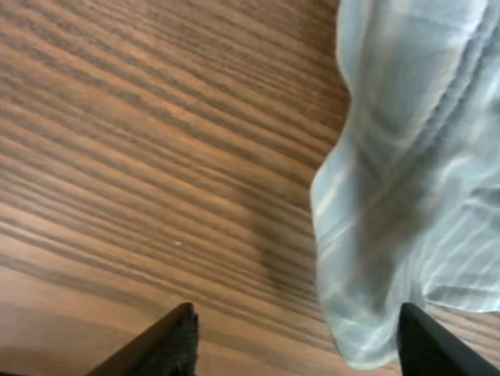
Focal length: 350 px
lens-to-striped cloth @ (478, 185) distance	11.1cm
in-plane offset from the gripper axis to the striped cloth @ (478, 185)	right: 5.7cm and up: 2.6cm
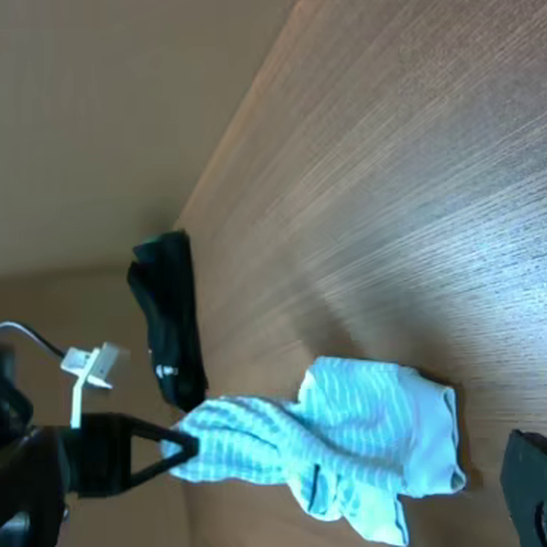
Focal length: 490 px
lens-to-pale-blue garment @ (356, 445) distance	31.6cm
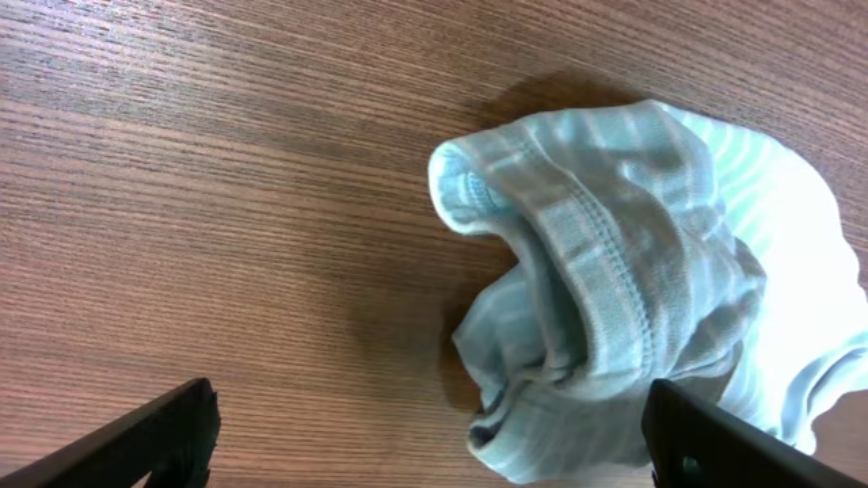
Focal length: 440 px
lens-to-striped cloth @ (661, 214) distance	12.2cm
